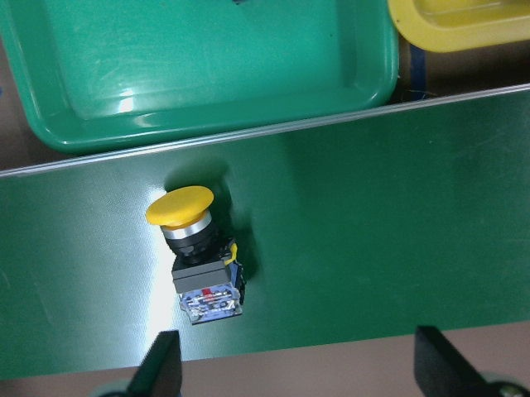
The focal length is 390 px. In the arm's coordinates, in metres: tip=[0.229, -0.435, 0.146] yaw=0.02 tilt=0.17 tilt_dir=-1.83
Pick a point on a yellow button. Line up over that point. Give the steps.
Yellow button: pixel (180, 207)
Where the gripper would land: (291, 254)
Offset right in the image ≈ -0.058 m
Offset up in the image ≈ 0.040 m
Image right, in the arm's axes = (cos(yaw), sin(yaw)) = (cos(0.02), sin(0.02)) = (1.000, 0.020)
Image up, in the arm's axes = (-sin(yaw), cos(yaw)) = (-0.020, 1.000)
Move = offset right · image right + offset up · image up = -0.058 · (1.000, 0.020) + 0.040 · (-0.020, 1.000) = (-0.059, 0.039) m
New position = tip + move = (0.229, -0.435) + (-0.059, 0.039) = (0.170, -0.396) m
Length of the move = √((-0.059)² + 0.039²) = 0.071 m
Lined up before the move (within 0.02 m)? 0.071 ≥ 0.02, so no
